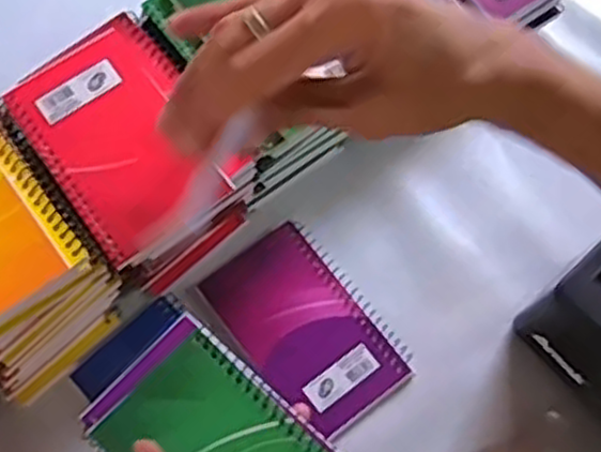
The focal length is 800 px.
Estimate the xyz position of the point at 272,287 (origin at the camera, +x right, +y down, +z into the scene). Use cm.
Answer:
(-1.9, 4.2, 54.3)

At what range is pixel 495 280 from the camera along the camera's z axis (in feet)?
1.846

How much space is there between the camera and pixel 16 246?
0.426 metres

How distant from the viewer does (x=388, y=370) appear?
52.8cm

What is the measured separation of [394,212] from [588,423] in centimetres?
18.7

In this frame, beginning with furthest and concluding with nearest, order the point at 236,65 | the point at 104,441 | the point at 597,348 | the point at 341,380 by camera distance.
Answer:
the point at 341,380 → the point at 597,348 → the point at 104,441 → the point at 236,65

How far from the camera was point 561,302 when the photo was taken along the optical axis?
47.3cm

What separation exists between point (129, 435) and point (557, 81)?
0.873 feet

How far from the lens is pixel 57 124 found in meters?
0.465

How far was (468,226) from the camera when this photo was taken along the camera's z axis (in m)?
0.571

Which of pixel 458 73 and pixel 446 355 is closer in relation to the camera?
pixel 458 73

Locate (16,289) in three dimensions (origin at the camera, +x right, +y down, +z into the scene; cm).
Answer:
(-15.2, 3.4, 42.1)

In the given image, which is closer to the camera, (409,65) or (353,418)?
(409,65)

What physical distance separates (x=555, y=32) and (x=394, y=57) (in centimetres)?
39.6

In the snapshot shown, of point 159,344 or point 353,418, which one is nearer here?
point 159,344

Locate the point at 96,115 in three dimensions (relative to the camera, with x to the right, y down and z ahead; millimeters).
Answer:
(-121, -66, 470)

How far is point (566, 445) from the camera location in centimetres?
52.1

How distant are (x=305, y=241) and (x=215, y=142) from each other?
0.257 meters

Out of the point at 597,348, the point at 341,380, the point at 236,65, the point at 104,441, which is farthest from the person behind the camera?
the point at 341,380

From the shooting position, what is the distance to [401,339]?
535 mm

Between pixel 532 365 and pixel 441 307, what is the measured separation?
2.71 inches

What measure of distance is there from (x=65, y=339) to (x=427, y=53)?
31.2cm

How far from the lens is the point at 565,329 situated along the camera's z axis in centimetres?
48.8
